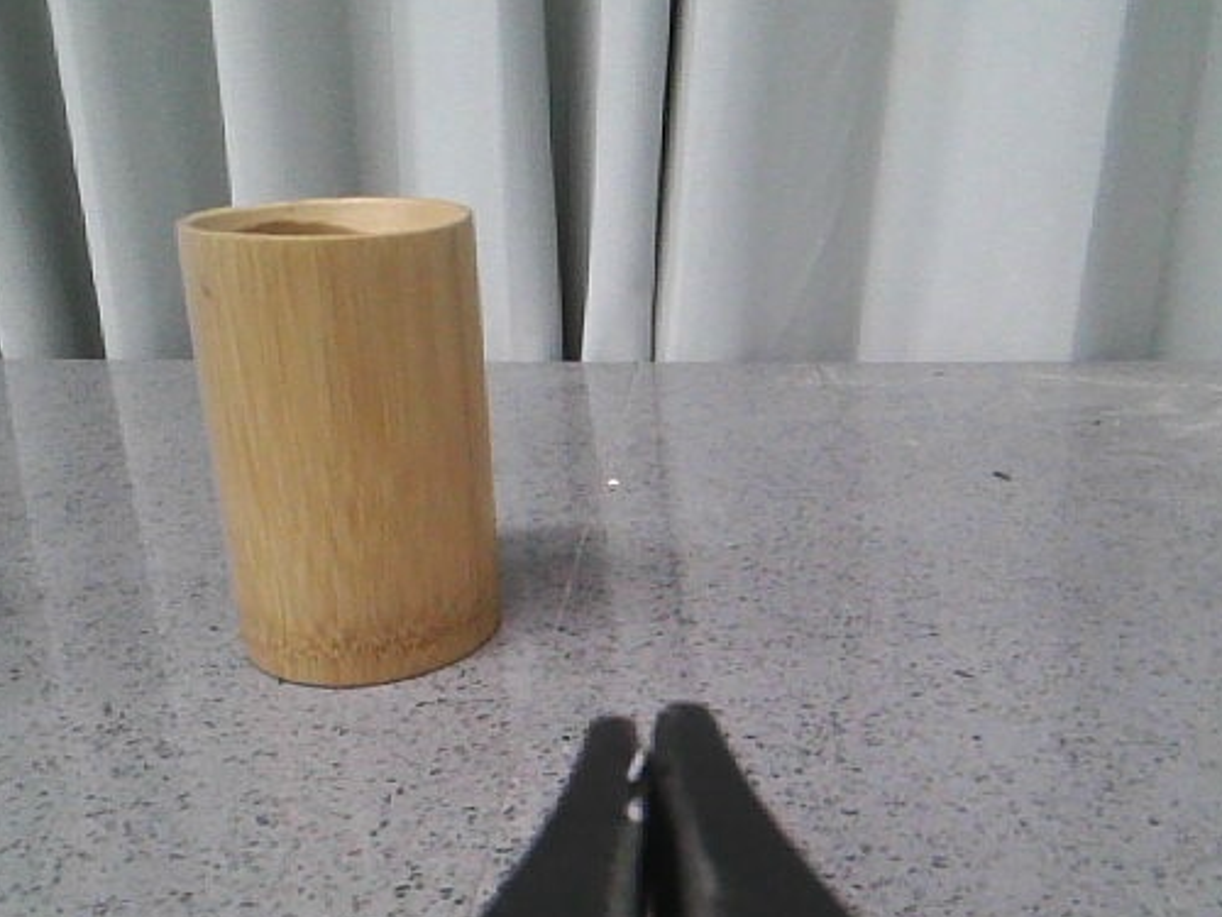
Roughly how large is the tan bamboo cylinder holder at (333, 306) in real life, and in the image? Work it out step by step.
Actual size ~ 14.7 cm
Edge pixels: (322, 201), (364, 684)
Size in pixels = sqrt((364 - 322)**2 + (684 - 201)**2) = 485 px
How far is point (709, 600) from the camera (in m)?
0.40
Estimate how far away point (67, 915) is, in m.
0.26
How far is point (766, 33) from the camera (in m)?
0.64
